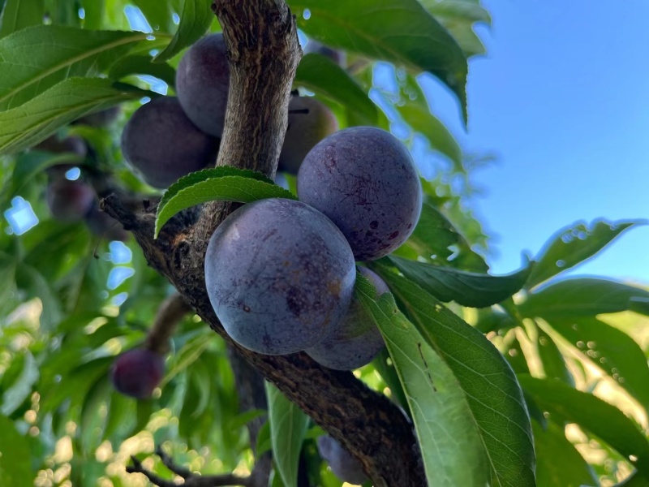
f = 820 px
need width of the unripe plum at (278,276) Answer: 46 millimeters.
Quick one: depth of the green leaf at (217,190)? Answer: 261 millimeters.
Looking at this photo, what's the depth of the unripe plum at (278,276)? Answer: 249 millimeters.
